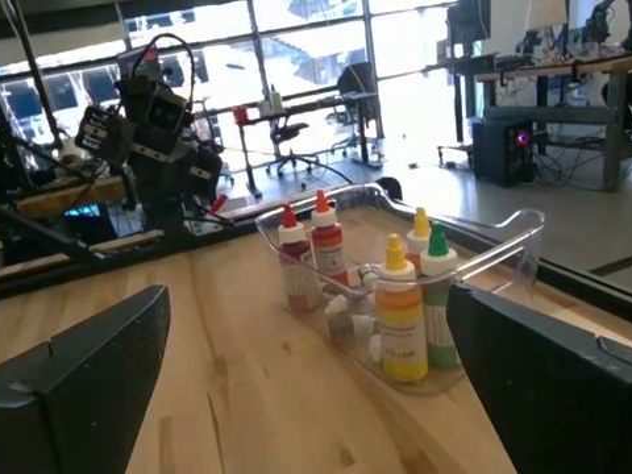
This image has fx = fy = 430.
(1) Give me the side offset to the green cap near (440, 250), measured from the fingertips. I need it in centimetres.
Solution: Right: 11.5 cm.
(2) Along the tool's pointing axis, how far past the tip is the green cap near (440, 250) (centimetres)?
Solution: 21.2 cm.
(3) How much space is there between your fingertips and the red-labelled bottle near (296, 250) (centimetres)?
Solution: 35.3 cm.
